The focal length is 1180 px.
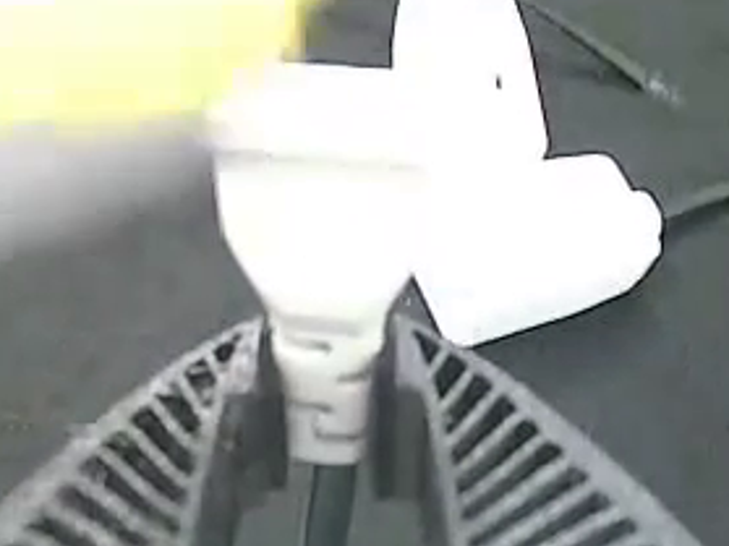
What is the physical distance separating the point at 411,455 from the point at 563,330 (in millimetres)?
148

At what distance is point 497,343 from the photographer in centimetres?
25.5

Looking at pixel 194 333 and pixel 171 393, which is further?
pixel 194 333

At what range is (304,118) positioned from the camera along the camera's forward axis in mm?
103

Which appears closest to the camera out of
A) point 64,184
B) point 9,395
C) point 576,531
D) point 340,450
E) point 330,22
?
point 576,531

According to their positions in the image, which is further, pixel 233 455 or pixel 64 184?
pixel 64 184

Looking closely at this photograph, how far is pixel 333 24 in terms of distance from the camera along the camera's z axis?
0.960 feet

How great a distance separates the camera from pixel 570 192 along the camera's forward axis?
25.1 cm

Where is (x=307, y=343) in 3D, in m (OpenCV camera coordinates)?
(-0.006, 0.007, 0.120)

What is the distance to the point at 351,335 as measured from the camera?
121mm

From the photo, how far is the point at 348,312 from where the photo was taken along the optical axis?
11.7cm

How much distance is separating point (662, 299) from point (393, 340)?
0.15 m

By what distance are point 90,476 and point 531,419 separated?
0.04 meters

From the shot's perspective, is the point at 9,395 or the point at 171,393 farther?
the point at 9,395

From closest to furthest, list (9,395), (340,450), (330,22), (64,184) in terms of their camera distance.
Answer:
(340,450), (9,395), (64,184), (330,22)

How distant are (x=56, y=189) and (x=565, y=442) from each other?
182 mm

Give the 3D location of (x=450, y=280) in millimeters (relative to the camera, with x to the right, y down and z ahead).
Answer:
(18, 2, 241)

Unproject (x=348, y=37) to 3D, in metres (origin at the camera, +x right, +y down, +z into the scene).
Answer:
(-0.004, -0.058, 0.291)

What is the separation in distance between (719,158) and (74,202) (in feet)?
0.50

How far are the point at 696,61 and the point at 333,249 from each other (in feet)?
0.71

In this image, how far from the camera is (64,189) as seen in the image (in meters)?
0.26

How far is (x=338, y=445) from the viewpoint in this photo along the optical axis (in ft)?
0.41

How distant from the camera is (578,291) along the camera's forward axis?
9.80 inches
